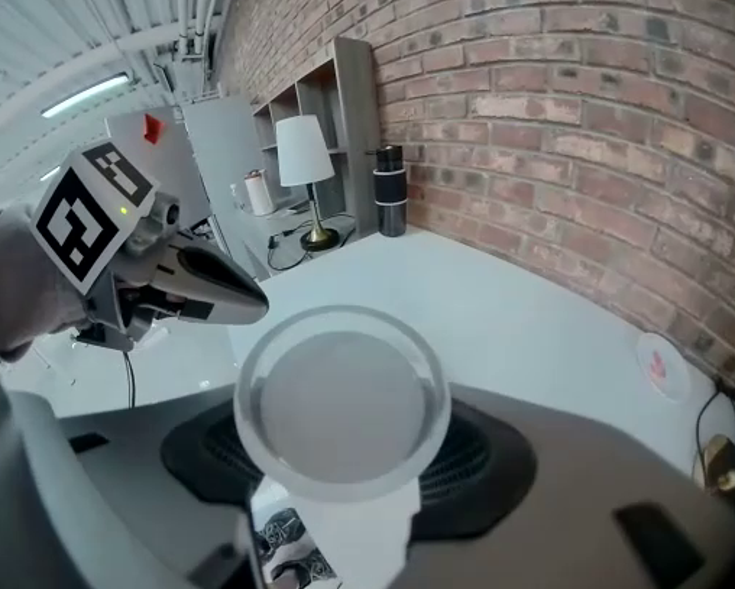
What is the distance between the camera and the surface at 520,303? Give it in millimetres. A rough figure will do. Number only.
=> 384
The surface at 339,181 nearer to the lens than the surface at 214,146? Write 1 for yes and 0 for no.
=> 1
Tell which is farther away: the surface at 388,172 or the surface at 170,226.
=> surface at 388,172
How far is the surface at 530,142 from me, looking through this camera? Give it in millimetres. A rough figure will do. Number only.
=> 319
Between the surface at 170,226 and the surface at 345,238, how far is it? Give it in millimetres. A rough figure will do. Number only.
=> 574
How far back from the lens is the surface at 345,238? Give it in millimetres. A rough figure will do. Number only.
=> 685
